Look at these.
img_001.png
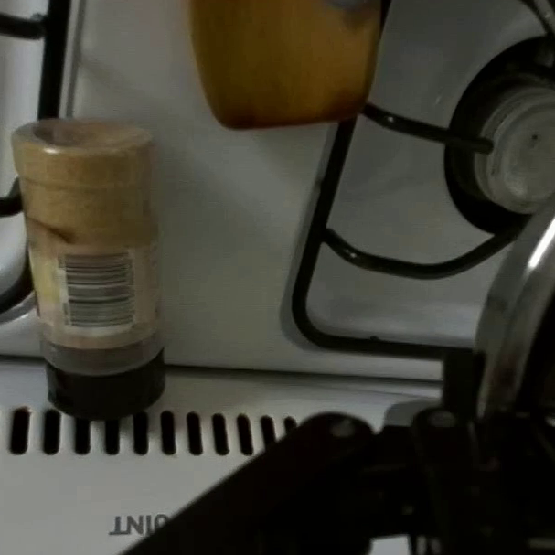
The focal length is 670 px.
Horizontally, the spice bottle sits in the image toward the left.
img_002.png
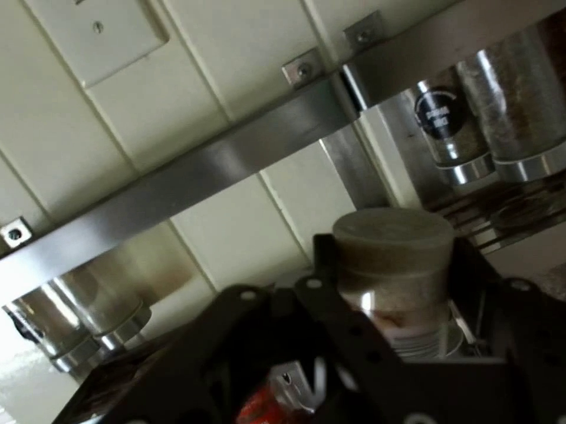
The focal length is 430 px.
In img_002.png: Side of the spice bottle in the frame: right.
